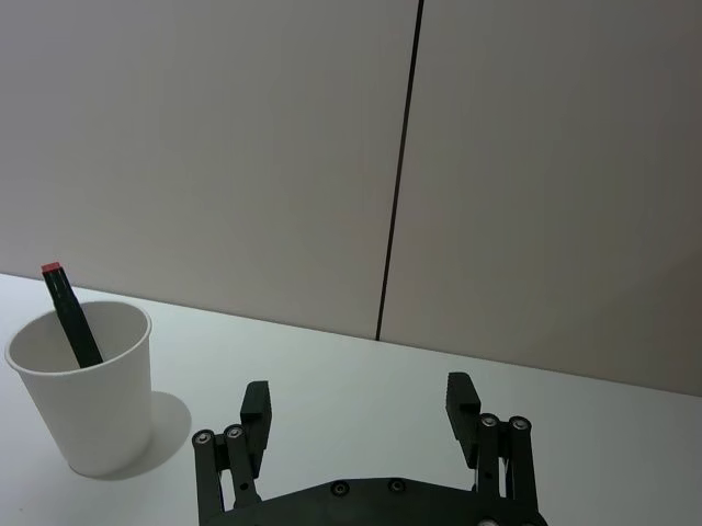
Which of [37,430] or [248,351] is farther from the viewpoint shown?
[248,351]

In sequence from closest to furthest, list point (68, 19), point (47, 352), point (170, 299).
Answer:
point (47, 352) < point (68, 19) < point (170, 299)

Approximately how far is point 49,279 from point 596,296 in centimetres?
54.4

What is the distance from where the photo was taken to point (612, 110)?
41.3cm

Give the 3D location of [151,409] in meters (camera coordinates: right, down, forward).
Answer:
(-0.200, 0.146, 0.425)

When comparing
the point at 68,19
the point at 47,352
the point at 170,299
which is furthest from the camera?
the point at 170,299

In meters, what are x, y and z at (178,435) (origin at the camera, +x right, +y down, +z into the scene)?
(-0.163, 0.161, 0.400)

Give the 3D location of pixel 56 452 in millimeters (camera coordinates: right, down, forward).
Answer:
(-259, 165, 372)

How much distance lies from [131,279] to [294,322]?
240mm

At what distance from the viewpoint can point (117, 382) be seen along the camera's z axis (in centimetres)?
33.1

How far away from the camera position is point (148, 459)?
37.4 cm

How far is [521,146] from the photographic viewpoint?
44.0 cm

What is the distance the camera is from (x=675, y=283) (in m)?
0.470

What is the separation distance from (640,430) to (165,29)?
2.209 ft

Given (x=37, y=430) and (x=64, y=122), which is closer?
(x=37, y=430)

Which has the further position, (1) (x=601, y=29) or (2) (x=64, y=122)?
(2) (x=64, y=122)

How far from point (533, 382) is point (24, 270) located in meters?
0.717

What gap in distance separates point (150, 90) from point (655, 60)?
513mm

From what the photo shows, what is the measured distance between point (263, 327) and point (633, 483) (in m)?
0.439

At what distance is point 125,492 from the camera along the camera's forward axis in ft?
1.137

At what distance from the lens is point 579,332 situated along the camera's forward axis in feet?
1.685

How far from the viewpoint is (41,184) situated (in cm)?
55.7

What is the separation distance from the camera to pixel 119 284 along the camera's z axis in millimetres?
608
